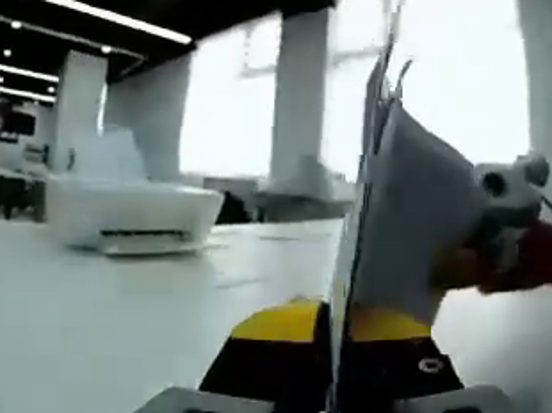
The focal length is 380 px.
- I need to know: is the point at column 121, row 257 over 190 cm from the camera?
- No
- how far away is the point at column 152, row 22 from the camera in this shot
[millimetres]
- Around 4058 mm
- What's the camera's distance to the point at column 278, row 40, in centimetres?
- Around 366.0 cm
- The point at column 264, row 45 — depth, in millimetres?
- Around 3839 mm
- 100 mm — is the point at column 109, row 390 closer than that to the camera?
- No
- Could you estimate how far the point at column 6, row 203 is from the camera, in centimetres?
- Around 271.3 cm
